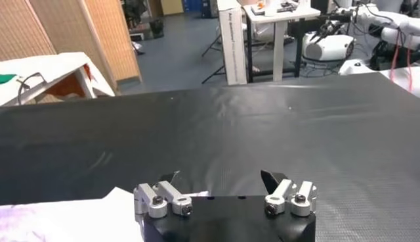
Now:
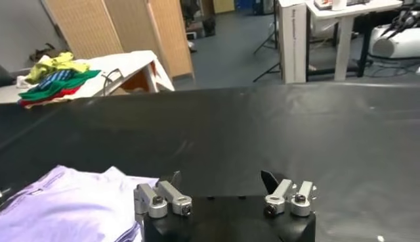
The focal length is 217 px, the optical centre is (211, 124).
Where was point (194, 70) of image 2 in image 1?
[141, 72]
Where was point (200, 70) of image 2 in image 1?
[147, 72]
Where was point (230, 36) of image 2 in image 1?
[178, 38]
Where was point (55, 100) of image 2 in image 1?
out of view
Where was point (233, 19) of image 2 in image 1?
[181, 21]
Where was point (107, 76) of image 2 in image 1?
[24, 81]
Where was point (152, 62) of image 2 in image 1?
[86, 65]
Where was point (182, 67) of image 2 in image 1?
[127, 70]
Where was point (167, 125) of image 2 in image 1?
[88, 136]
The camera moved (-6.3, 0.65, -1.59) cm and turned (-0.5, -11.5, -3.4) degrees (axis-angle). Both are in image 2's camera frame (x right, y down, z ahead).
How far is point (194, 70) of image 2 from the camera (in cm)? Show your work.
Match in image 1: (141, 72)
Lens distortion: small
Corrected for the turn = (141, 72) rotated by (0.5, 11.5, 3.4) degrees = (190, 70)
Parallax in x = 190 - 194 = -4 px, too small to triangulate
Depth ≈ 323.7 cm
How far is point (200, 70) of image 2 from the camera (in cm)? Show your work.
Match in image 1: (147, 72)
Lens distortion: small
Corrected for the turn = (147, 72) rotated by (0.5, 11.5, 3.4) degrees = (195, 70)
Parallax in x = 195 - 200 = -5 px, too small to triangulate
Depth ≈ 319.2 cm
